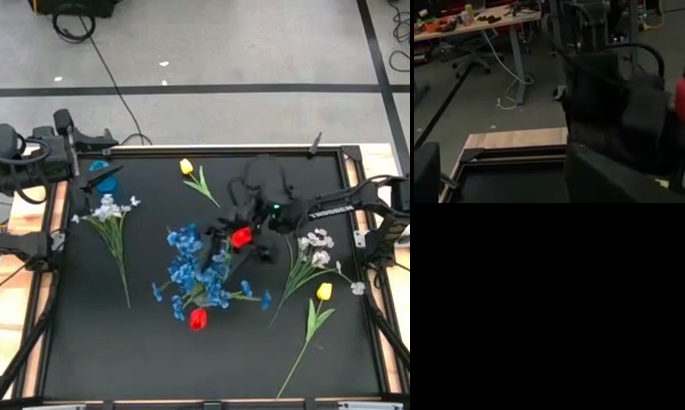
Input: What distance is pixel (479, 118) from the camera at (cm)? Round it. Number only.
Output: 297
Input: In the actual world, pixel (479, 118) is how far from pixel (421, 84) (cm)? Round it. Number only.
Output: 140
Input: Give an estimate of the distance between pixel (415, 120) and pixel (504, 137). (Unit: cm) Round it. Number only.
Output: 243
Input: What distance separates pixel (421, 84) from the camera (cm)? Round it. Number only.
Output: 393
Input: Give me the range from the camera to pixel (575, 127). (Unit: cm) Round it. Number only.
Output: 41
